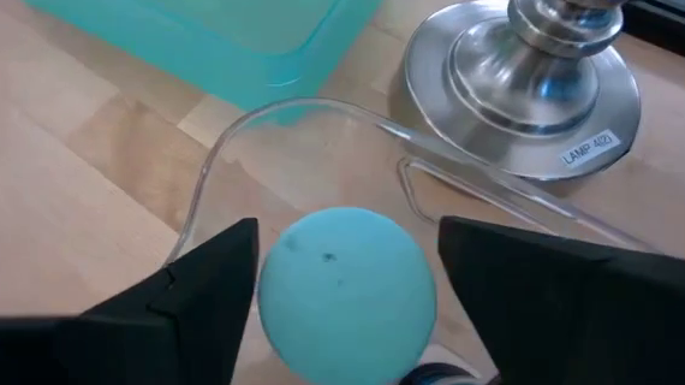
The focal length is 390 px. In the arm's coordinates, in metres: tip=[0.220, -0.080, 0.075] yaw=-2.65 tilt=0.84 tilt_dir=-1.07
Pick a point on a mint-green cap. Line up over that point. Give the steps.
Mint-green cap: at (346, 278)
Going straight down, the gripper lands at: (354, 235)
Gap right in the picture ≈ -0.003 m
Gap up in the picture ≈ -0.014 m
Picture right, in the arm's axes = (cos(yaw), sin(yaw)) = (cos(-2.65), sin(-2.65)) = (-0.882, -0.472)
Picture up, in the arm's axes = (-sin(yaw), cos(yaw)) = (0.472, -0.882)
Move = gap right * picture right + gap up * picture up = -0.003 * (-0.882, -0.472) + (-0.014) * (0.472, -0.882) = (-0.004, 0.014) m
Goal = tip + move = (0.220, -0.080) + (-0.004, 0.014) = (0.216, -0.066) m
Length of the move = sqrt((-0.004)^2 + 0.014^2) = 0.015 m
Lined up to begin with (within 0.02 m)? 0.015 < 0.02, so yes
